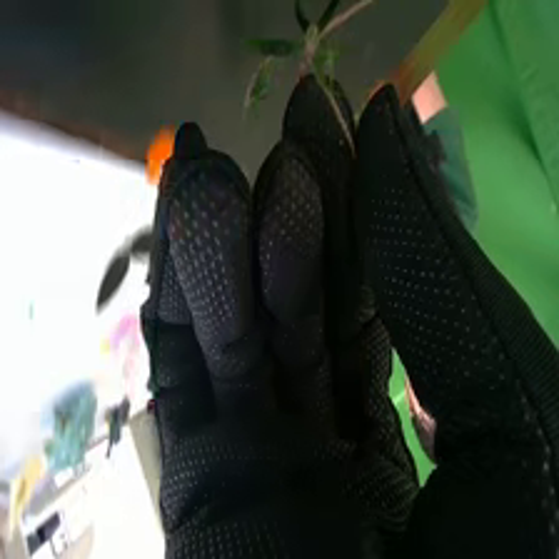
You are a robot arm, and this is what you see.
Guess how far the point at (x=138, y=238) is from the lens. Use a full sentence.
From the lens, the point at (x=138, y=238) is about 175 mm away.

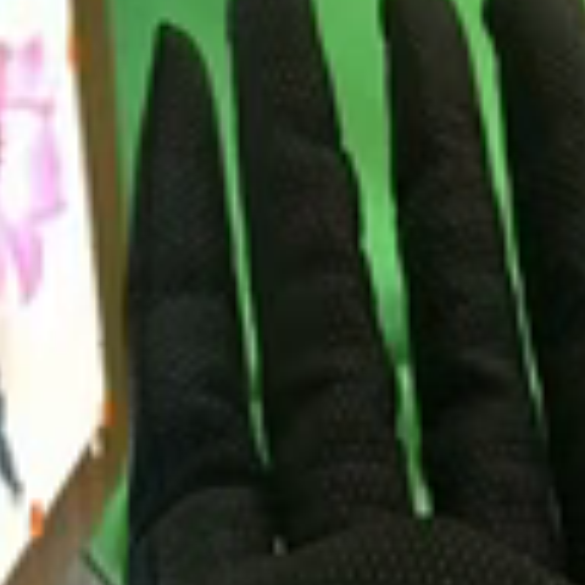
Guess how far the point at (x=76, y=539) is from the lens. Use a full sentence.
From the lens, the point at (x=76, y=539) is about 460 mm away.

